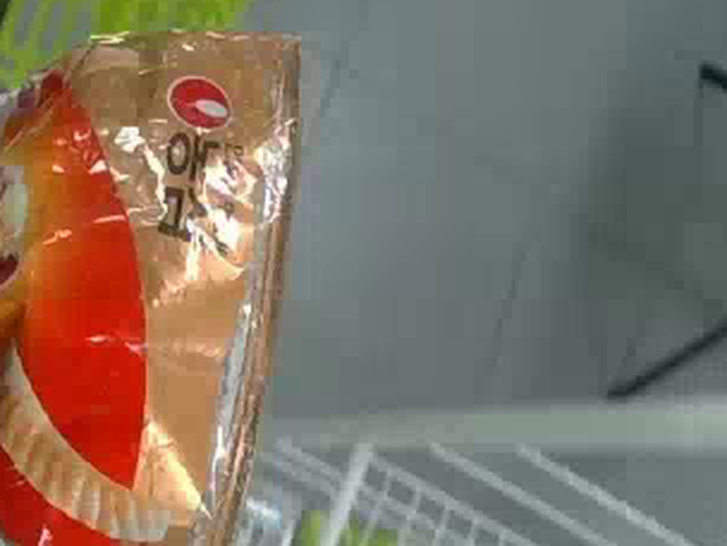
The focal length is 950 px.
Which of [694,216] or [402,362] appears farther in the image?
[694,216]

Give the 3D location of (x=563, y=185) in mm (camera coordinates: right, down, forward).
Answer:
(320, -141, 1622)

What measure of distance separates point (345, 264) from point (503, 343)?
1.012ft

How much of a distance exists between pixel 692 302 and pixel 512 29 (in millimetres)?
589

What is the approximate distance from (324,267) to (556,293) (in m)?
0.437

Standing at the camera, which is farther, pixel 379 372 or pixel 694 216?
pixel 694 216

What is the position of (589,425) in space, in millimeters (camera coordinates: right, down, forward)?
(95, 66, 420)

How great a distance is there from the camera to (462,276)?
1.487 m

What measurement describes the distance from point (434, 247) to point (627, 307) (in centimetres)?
41.4

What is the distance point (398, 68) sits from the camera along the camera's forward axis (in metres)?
1.456

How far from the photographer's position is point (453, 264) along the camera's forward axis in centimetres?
147.7

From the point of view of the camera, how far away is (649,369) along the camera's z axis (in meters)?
1.679

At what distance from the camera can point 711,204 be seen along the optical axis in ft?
5.994

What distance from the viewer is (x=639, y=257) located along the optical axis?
170.8 centimetres

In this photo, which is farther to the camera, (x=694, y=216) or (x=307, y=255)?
(x=694, y=216)

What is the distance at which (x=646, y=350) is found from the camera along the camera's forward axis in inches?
66.72

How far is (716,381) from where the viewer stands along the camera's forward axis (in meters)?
1.804
